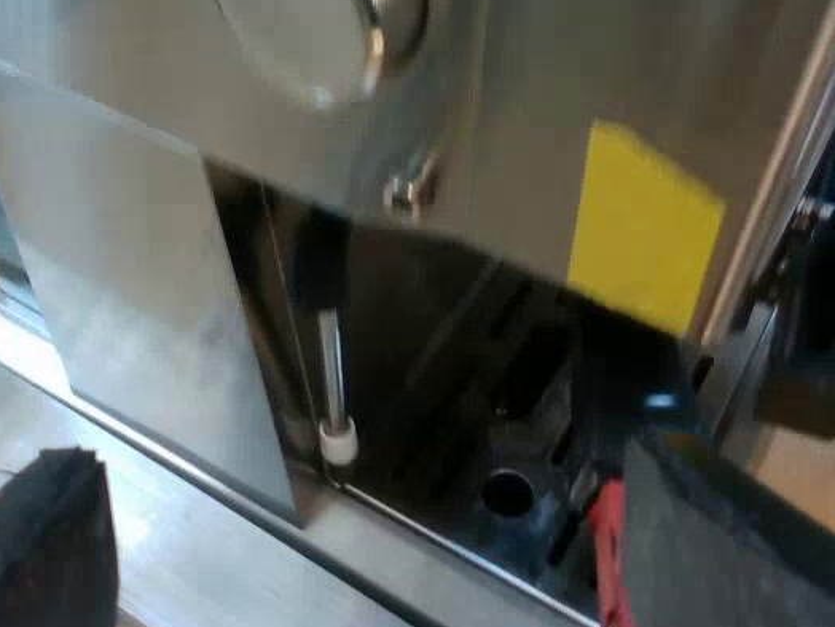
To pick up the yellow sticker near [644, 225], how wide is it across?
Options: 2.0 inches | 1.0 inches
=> 1.0 inches
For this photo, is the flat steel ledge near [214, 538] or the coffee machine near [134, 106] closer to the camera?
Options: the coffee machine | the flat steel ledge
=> the coffee machine
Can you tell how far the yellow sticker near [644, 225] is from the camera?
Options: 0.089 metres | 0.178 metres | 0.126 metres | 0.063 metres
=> 0.178 metres
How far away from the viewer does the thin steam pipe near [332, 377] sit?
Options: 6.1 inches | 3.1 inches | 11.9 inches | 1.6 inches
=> 11.9 inches
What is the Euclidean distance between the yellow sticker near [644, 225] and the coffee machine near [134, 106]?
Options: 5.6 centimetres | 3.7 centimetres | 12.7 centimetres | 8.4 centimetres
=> 12.7 centimetres
